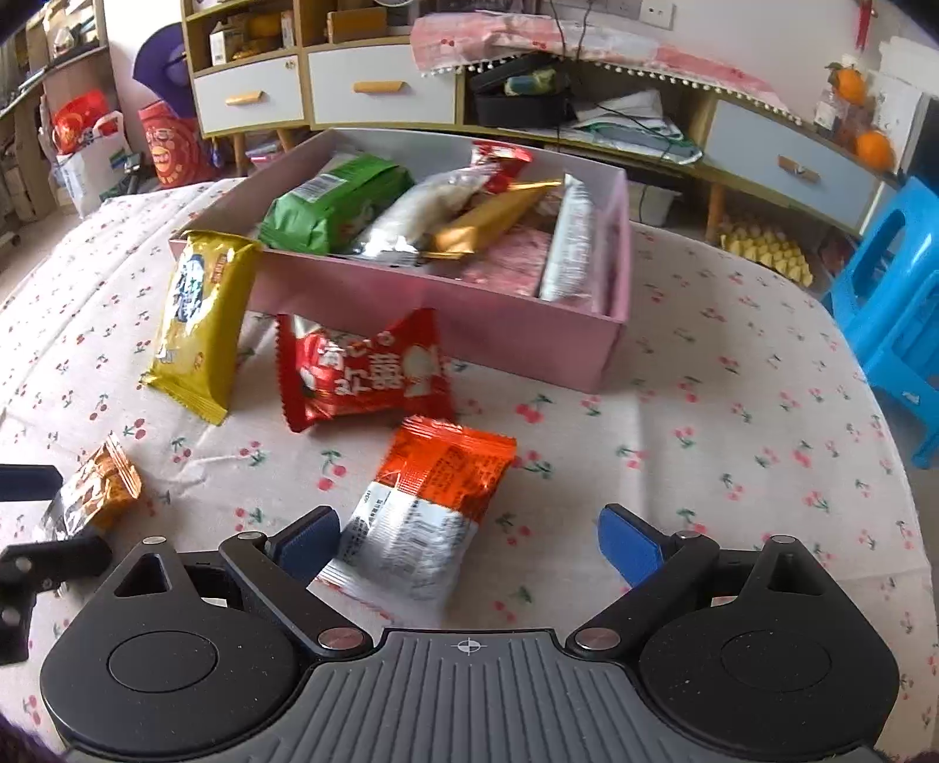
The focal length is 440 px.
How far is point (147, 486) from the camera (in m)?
0.15
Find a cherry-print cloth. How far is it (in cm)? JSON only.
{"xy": [735, 419], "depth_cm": 19.5}
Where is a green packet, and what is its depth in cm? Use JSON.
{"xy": [324, 213], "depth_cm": 21.9}
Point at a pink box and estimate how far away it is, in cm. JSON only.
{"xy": [558, 345], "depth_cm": 18.5}
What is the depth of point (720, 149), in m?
0.71
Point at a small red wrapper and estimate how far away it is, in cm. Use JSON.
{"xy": [392, 369], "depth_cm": 17.1}
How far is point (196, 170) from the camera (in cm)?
107.0
